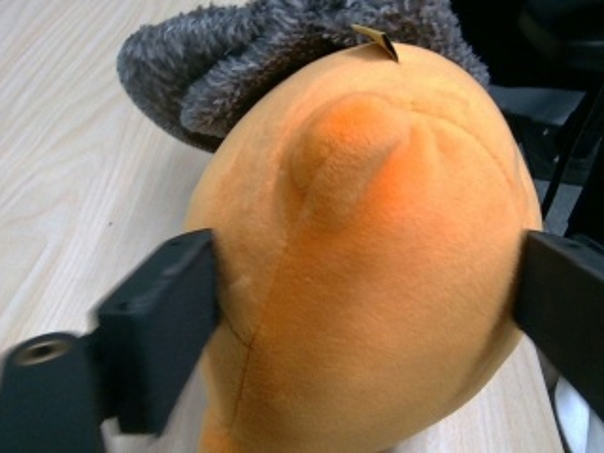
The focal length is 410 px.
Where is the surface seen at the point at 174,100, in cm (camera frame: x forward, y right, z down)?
(15.1, -4.5, -4.5)

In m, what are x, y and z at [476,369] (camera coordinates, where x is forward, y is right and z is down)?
(0.095, 0.042, 0.034)

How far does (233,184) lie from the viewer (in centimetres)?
9.4

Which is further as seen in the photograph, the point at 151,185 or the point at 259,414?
the point at 151,185

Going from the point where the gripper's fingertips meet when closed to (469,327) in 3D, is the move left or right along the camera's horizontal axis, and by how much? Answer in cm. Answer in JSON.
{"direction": "right", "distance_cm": 2.0}

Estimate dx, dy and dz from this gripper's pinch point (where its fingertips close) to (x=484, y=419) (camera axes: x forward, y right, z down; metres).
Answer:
(0.044, 0.055, 0.069)

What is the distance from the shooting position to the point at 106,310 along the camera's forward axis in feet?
0.21

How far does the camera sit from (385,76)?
3.67 inches

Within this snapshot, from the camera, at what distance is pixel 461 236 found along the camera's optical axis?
3.26 inches

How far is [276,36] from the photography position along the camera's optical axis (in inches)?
5.03

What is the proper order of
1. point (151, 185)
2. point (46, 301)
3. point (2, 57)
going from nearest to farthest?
point (46, 301) → point (151, 185) → point (2, 57)

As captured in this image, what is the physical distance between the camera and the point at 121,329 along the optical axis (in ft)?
0.21

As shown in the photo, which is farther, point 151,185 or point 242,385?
point 151,185

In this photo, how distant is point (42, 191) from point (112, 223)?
44mm

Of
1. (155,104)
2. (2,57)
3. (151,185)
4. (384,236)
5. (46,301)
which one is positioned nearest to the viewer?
(384,236)

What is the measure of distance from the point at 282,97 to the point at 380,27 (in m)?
0.05

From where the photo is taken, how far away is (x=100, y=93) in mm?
275

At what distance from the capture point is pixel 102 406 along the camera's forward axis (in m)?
0.07

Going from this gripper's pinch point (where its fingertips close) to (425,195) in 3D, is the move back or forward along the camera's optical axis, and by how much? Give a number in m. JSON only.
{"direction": "back", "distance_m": 0.033}

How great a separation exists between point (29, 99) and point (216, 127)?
0.19 metres

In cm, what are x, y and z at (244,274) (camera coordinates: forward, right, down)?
(8.9, -1.2, 1.0)

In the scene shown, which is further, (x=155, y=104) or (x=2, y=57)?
(x=2, y=57)

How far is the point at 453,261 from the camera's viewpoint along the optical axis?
0.08 m

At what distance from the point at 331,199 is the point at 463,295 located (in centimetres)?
3.6

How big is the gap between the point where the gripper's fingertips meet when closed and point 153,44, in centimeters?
10.2

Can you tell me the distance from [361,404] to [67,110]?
259 millimetres

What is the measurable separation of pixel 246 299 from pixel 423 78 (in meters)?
0.06
